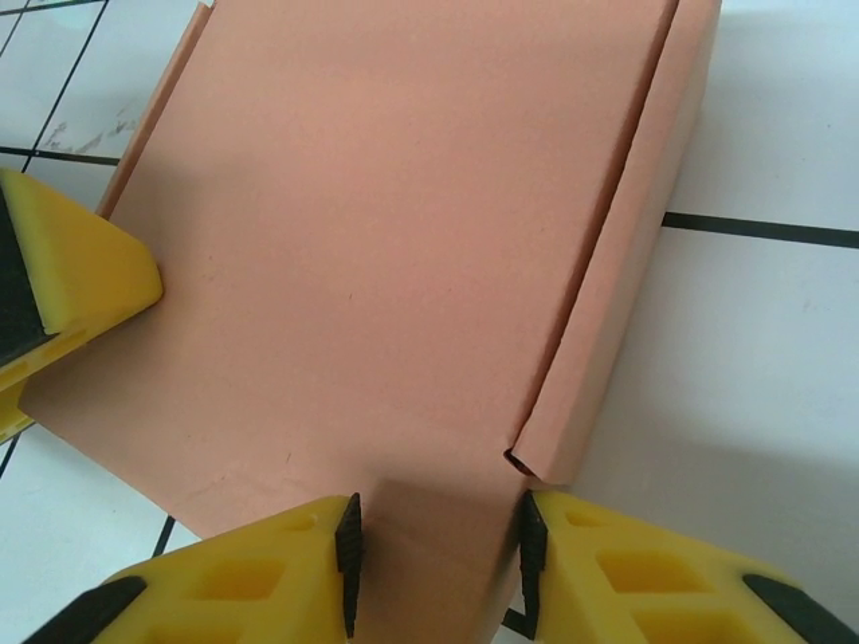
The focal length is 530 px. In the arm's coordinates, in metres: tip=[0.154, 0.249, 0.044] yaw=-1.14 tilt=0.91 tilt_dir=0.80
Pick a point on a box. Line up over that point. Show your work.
Box: pixel (395, 204)
Going straight down, the gripper lands at: (440, 523)
Error right in the image ~ -0.008 m
Error up in the image ~ 0.065 m
Image right, in the arm's axes = (cos(yaw), sin(yaw)) = (cos(-1.14), sin(-1.14)) = (0.418, -0.909)
Image up, in the arm's axes = (-sin(yaw), cos(yaw)) = (0.909, 0.418)
Move = error right * image right + error up * image up = -0.008 * (0.418, -0.909) + 0.065 * (0.909, 0.418) = (0.056, 0.034) m
New position = tip + move = (0.154, 0.249) + (0.056, 0.034) = (0.210, 0.283) m
Length of the move = sqrt(0.056**2 + 0.034**2) = 0.066 m
Already lined up (within 0.02 m)? 0.066 >= 0.02, so no
